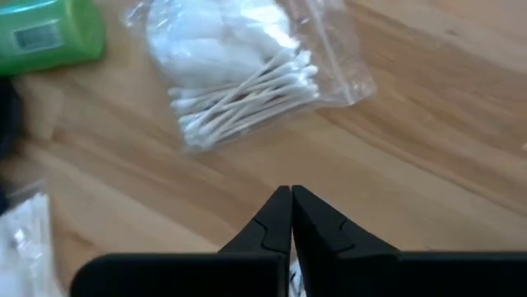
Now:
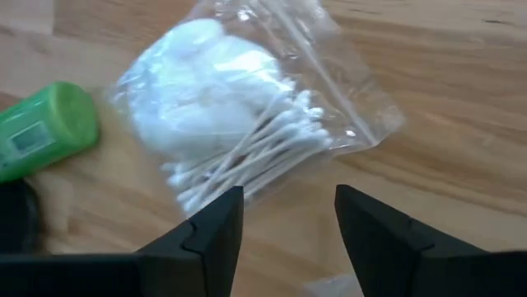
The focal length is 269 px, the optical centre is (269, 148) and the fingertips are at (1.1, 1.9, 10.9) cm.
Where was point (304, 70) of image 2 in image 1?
[310, 33]
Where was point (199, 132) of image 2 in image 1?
[215, 64]
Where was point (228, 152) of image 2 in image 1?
[234, 87]
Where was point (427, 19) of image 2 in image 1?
[408, 18]
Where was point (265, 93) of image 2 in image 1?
[276, 44]
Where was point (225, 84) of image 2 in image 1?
[245, 28]
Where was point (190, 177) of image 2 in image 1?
[195, 104]
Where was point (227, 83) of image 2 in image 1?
[247, 28]
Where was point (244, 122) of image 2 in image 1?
[255, 64]
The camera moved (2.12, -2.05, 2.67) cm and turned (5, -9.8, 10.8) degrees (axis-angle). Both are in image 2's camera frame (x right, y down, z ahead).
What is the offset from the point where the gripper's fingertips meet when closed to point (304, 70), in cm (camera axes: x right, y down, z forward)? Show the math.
In image 1: (310, 33)
Lens distortion: small
Without the rotation = (310, 33) rotated by (-5, 9.8, -10.8) degrees = (336, 46)
Disparity in x = 336 - 304 = 32 px
Pixels from centre = 336 - 269 = 67 px
Depth = (focal length * move right - pixels from centre * move ahead) / disparity = (269 * 2.12 - 67 * 2.67) / 32 = (570.28 - 178.89) / 32 = 391.39 / 32 = 12.2 cm
Right of the camera = (x - centre x) * depth / focal length = (304 - 269) * 12.2 / 269 = 1.6 cm
Down from the camera = (y - centre y) * depth / focal length = (70 - 148) * 12.2 / 269 = -3.5 cm
From the fingertips = (right, down, depth) - fingertips = (1.6, -3.5, 12.2) - (1.1, 1.9, 10.9) = (0.5, -5.4, 1.3) cm
Between the fingers? no
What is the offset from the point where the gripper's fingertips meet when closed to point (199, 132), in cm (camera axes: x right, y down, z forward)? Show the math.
In image 1: (215, 64)
Lens distortion: small
Without the rotation = (215, 64) rotated by (-5, 9.8, -10.8) degrees = (250, 97)
Disparity in x = 250 - 199 = 51 px
Pixels from centre = 250 - 269 = -19 px
Depth = (focal length * move right - pixels from centre * move ahead) / disparity = (269 * 2.12 - (-19) * 2.67) / 51 = (570.28 - (-50.73)) / 51 = 621.01 / 51 = 12.2 cm
Right of the camera = (x - centre x) * depth / focal length = (199 - 269) * 12.2 / 269 = -3.2 cm
Down from the camera = (y - centre y) * depth / focal length = (132 - 148) * 12.2 / 269 = -0.7 cm
From the fingertips = (right, down, depth) - fingertips = (-3.2, -0.7, 12.2) - (1.1, 1.9, 10.9) = (-4.3, -2.6, 1.3) cm
Between the fingers? no
